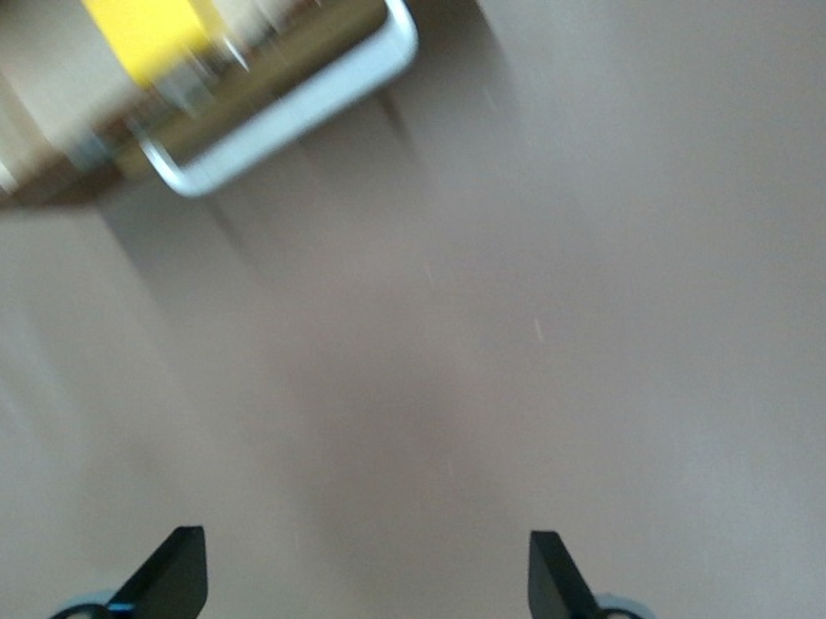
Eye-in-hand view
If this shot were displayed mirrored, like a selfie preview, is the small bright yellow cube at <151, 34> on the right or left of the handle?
right
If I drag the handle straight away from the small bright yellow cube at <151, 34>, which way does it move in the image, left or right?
right
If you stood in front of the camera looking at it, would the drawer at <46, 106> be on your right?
yes
